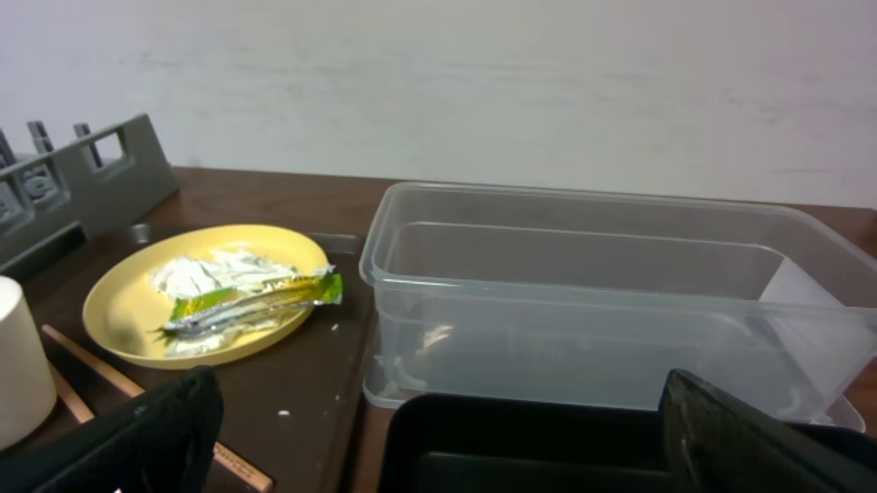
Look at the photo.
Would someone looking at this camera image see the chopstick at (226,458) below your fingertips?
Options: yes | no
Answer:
yes
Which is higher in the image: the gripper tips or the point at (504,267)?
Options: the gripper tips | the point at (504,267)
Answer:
the point at (504,267)
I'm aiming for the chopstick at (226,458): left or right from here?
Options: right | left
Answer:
left
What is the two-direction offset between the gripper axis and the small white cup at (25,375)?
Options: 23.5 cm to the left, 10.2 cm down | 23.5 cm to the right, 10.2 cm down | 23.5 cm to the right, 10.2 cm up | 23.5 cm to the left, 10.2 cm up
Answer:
23.5 cm to the left, 10.2 cm down
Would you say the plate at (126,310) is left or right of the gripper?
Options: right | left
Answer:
left
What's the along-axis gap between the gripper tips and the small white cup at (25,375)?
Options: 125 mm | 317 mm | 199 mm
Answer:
125 mm
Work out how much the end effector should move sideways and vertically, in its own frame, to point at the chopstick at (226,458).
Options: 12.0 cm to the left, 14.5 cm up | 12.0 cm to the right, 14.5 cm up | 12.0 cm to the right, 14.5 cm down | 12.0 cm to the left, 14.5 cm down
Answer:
12.0 cm to the left, 14.5 cm down
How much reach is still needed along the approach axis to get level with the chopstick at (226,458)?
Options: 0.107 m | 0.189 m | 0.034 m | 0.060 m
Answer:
0.107 m
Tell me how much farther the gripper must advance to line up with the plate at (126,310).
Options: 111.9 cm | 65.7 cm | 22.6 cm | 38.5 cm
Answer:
22.6 cm
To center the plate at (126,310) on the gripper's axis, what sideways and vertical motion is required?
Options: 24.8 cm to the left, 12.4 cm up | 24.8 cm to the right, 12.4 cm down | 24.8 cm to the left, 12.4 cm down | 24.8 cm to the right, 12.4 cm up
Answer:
24.8 cm to the left, 12.4 cm down
